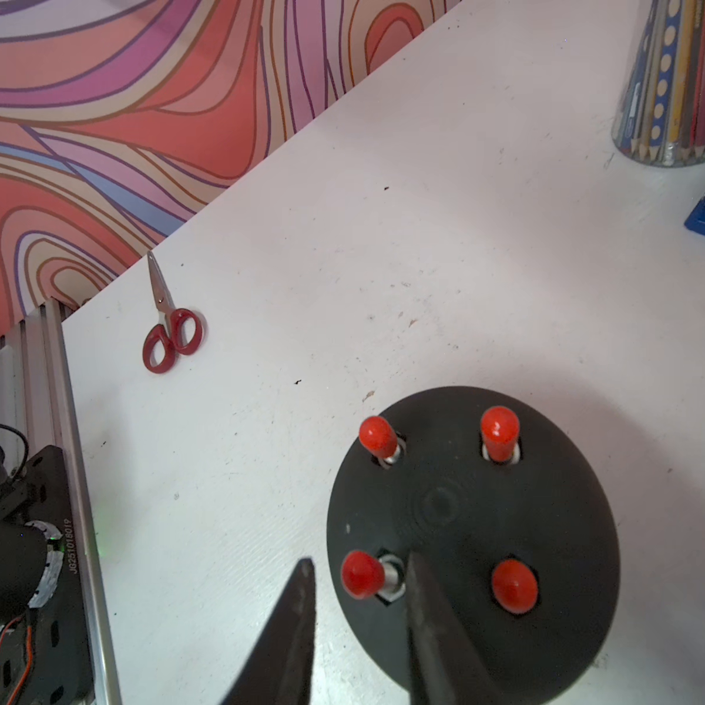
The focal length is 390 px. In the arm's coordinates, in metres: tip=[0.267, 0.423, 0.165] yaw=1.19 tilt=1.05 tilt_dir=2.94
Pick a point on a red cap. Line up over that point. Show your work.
Red cap: pixel (513, 578)
Going straight down, the gripper lands at: (385, 582)
Offset right in the image: about 0.035 m
Offset up in the image: about 0.000 m
Image right, in the arm's axes = (cos(yaw), sin(yaw)) = (cos(1.19), sin(1.19)) = (0.372, 0.928)
Image up, in the arm's axes = (-sin(yaw), cos(yaw)) = (-0.928, 0.372)
Move = offset right * image right + offset up * image up = 0.035 * (0.372, 0.928) + 0.000 * (-0.928, 0.372) = (0.013, 0.032) m
Target = tip + move = (0.267, 0.423) + (0.013, 0.032) = (0.280, 0.455) m
Distance to move = sqrt(0.013^2 + 0.032^2) = 0.035 m
Lined up already (within 0.02 m)? 0.035 >= 0.02, so no
